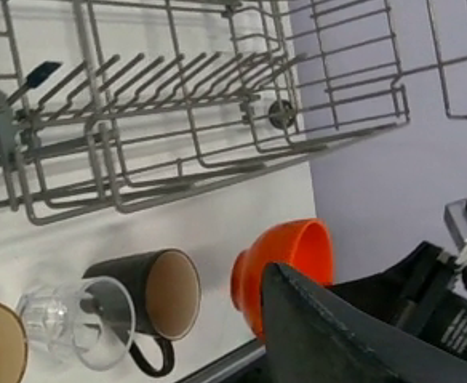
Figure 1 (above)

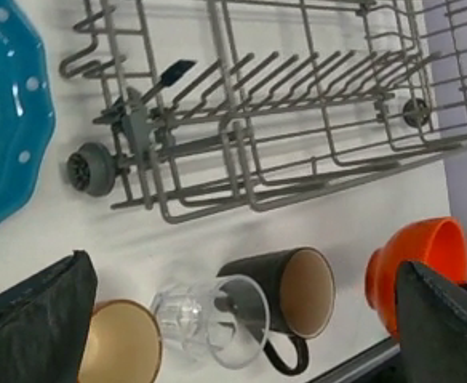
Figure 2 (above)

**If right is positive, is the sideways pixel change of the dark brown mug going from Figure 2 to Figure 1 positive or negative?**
Negative.

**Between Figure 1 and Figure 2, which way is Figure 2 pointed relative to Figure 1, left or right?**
Left.

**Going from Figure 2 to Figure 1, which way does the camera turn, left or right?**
Right.

